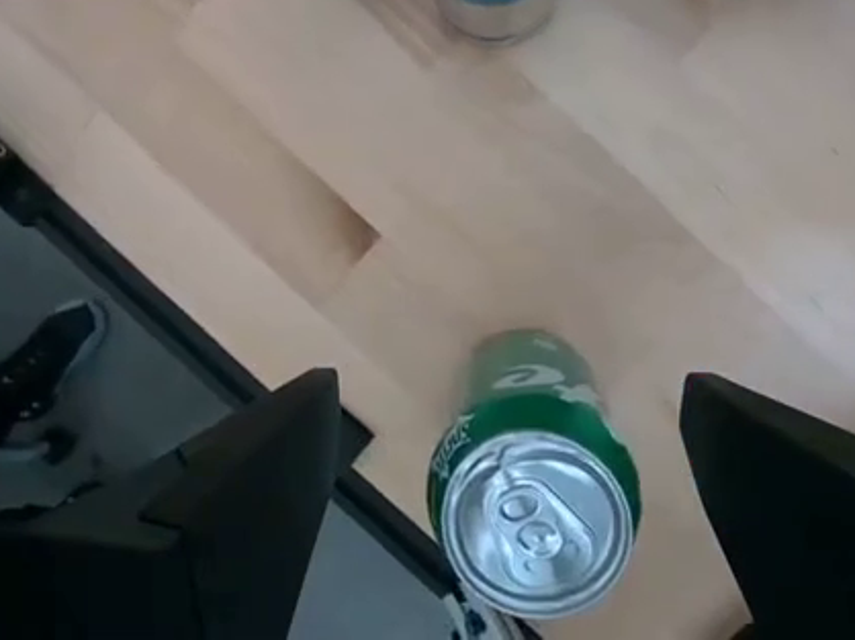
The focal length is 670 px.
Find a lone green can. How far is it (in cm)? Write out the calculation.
Location: (534, 487)
Opposite edges: (430, 523), (617, 434)
Span in the image = √((617 − 430)² + (523 − 434)²) = 207 px
True span ≈ 5.9 cm
Depth = focal length × true span / span in the image = 670 × 5.9 / 207 = 19.1 cm
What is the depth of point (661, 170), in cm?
28.7
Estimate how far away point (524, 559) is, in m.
0.185
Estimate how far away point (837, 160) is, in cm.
28.1
